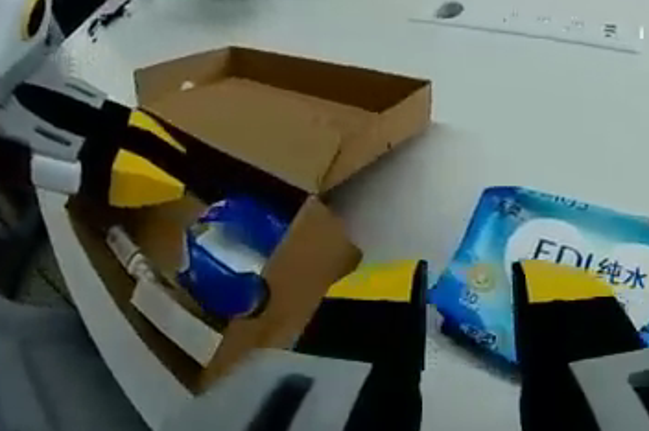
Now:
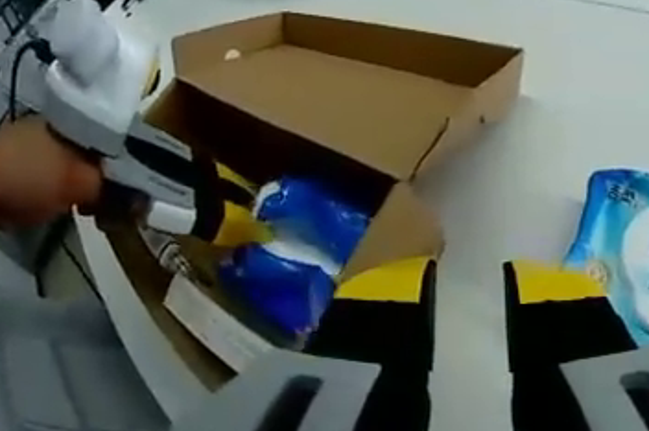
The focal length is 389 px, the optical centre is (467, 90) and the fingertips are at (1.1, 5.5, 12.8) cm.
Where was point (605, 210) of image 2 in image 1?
[491, 222]
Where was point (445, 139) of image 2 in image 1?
[344, 159]
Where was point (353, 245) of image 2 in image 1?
[270, 253]
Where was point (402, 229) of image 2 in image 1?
[315, 237]
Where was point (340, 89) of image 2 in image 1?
[275, 117]
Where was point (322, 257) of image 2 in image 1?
[254, 263]
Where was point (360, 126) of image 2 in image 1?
[286, 149]
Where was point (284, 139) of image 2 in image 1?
[222, 159]
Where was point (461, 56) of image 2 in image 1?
[375, 87]
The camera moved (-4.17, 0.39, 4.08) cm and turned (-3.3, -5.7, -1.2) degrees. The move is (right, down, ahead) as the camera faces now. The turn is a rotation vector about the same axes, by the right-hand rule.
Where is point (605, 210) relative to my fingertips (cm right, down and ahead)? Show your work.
In image 1: (491, 222)
Lens distortion: too large to triangulate
Depth ~ 20.7 cm
Right of the camera ~ 8.0 cm
Down from the camera ~ 7.0 cm
From the fingertips = (right, down, depth) - fingertips = (8.0, 7.0, 20.7) - (1.1, 5.5, 12.8) = (6.9, 1.5, 7.9) cm
Is that point where the fingertips would close? no
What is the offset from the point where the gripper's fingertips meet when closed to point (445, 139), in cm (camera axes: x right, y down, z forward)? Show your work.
In image 1: (344, 159)
Lens distortion: too large to triangulate
Depth ~ 19.3 cm
Right of the camera = (x - centre x) * depth / focal length = (445 - 467) * 19.3 / 389 = -1.1 cm
Down from the camera = (y - centre y) * depth / focal length = (139 - 90) * 19.3 / 389 = 2.4 cm
From the fingertips = (right, down, depth) - fingertips = (-1.1, 2.4, 19.3) - (1.1, 5.5, 12.8) = (-2.2, -3.1, 6.5) cm
Is that point where the fingertips would close? no
